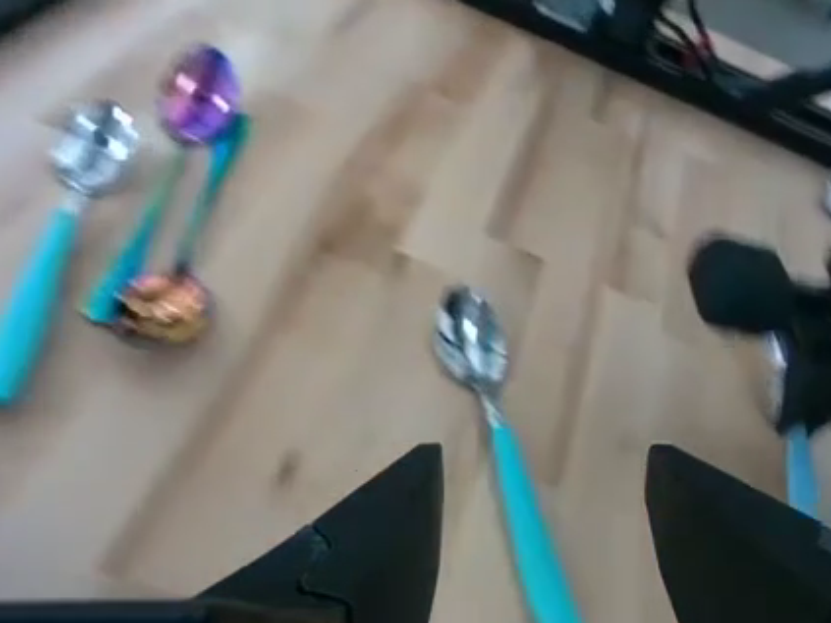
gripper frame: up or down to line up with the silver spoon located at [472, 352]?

Move down.

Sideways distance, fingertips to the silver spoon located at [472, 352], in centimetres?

2.0cm to the left, approximately.

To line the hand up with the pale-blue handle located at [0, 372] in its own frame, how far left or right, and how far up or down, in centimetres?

Move 21.8cm to the left and 4.1cm down.

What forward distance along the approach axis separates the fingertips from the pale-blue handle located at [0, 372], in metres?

0.152m more.

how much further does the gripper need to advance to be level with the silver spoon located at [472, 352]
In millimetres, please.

That'd be 234mm.

